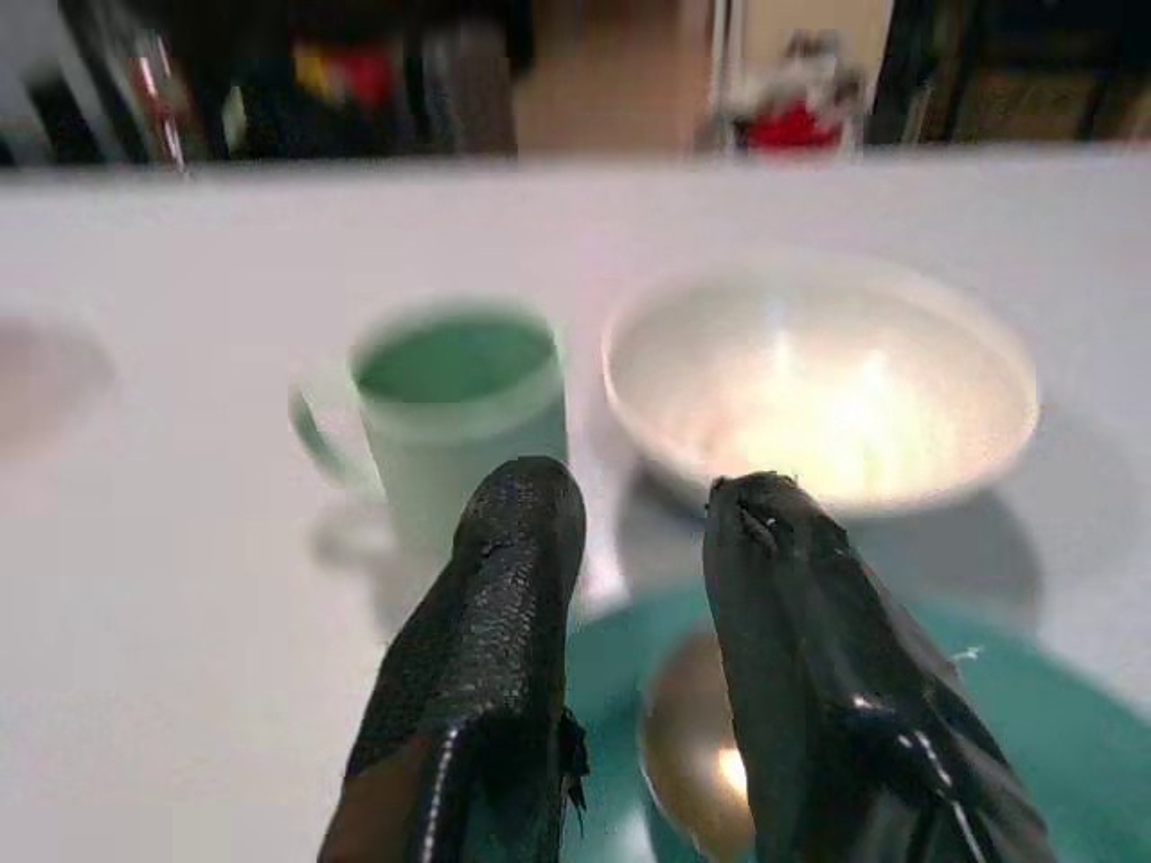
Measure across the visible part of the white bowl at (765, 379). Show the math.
Real size ≈ 15.8 cm
Opposite edges: (603, 366), (1038, 402)
Size in the image = √((1038 - 603)² + (402 - 366)²) = 436 px
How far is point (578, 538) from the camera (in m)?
0.090
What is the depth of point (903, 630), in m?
0.065
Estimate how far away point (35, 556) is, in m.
0.327
